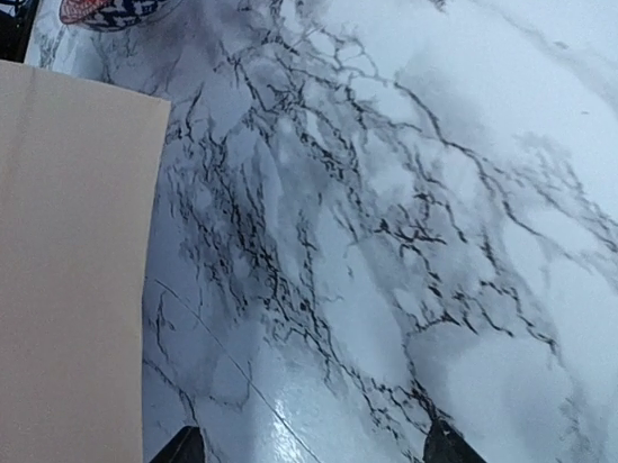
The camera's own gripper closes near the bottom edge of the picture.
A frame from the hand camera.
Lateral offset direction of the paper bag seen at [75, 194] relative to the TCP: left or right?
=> Left
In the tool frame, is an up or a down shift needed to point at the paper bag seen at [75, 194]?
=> Up
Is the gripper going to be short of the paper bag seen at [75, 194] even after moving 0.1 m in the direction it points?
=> No
